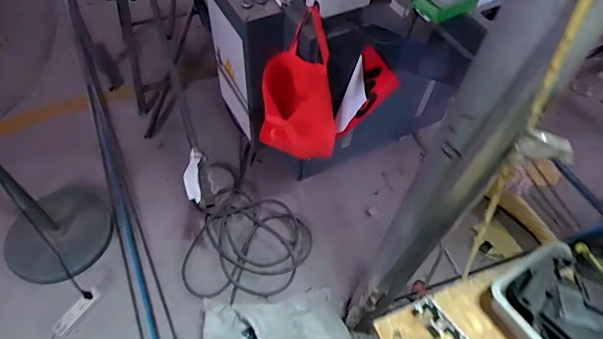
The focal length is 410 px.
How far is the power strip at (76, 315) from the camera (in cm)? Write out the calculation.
Edge pixels: (96, 289), (52, 338)
Physical size ≈ 26.0 cm
Apparent size = sqrt((96 - 52)^2 + (338 - 289)^2) = 66 px
Depth = focal length * physical size / apparent size = 410 * 26.0 / 66 = 161.5 cm
